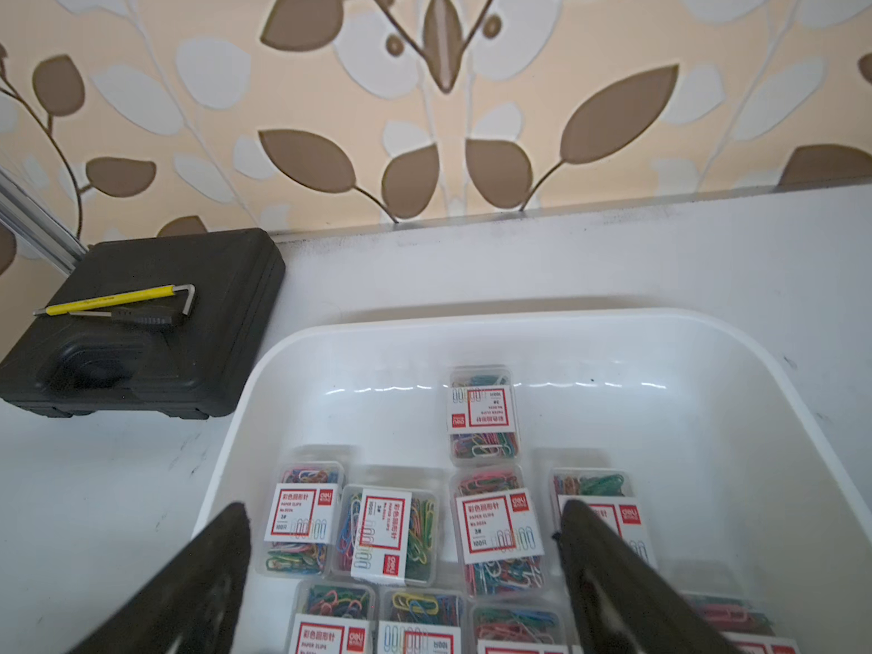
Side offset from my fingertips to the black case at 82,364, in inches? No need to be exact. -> left by 13
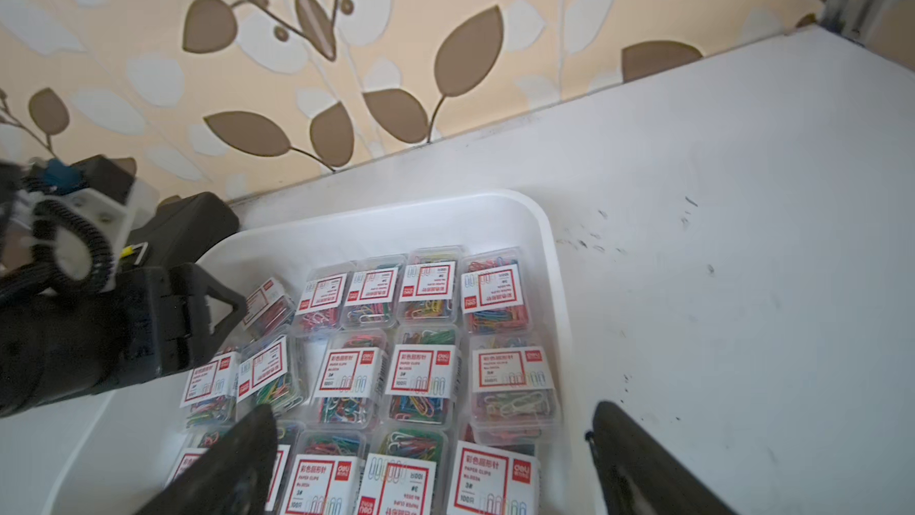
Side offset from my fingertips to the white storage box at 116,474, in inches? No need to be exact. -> left by 10
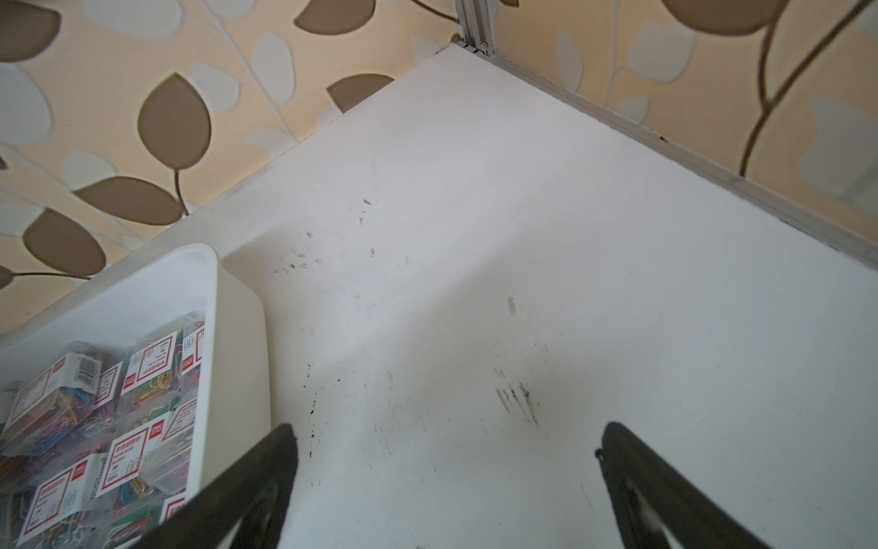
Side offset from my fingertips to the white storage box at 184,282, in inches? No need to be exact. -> left by 10
